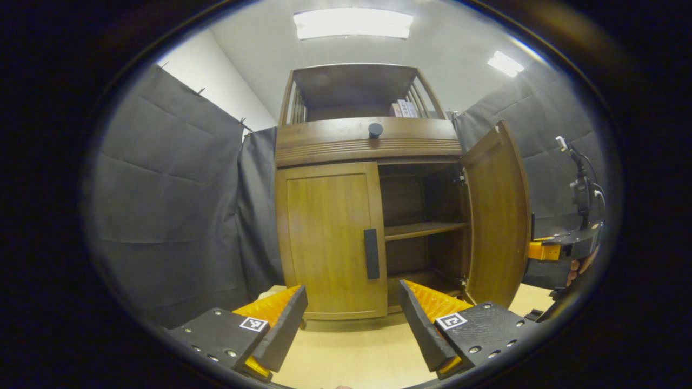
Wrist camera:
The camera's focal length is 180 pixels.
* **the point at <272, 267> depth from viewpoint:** 88.3 centimetres
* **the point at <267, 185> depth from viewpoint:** 95.3 centimetres
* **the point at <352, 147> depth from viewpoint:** 33.5 centimetres
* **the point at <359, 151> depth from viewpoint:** 33.5 centimetres
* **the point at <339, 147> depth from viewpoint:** 33.4 centimetres
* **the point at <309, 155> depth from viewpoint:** 33.1 centimetres
